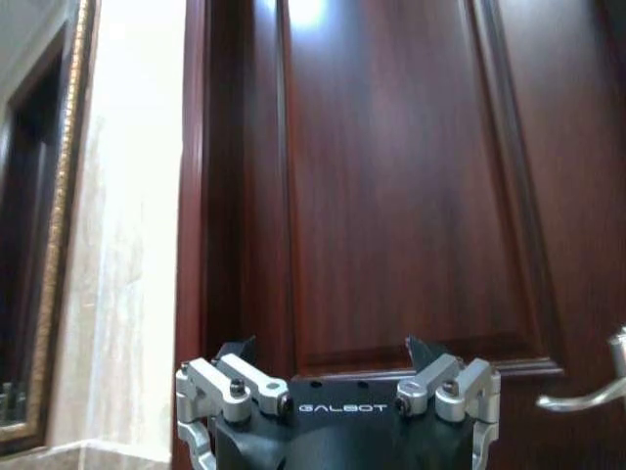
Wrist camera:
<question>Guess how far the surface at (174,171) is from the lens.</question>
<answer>0.745 meters</answer>
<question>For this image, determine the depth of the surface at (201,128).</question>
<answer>0.675 meters</answer>
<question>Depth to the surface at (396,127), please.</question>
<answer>0.560 meters</answer>
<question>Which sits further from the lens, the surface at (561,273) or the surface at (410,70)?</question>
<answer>the surface at (410,70)</answer>
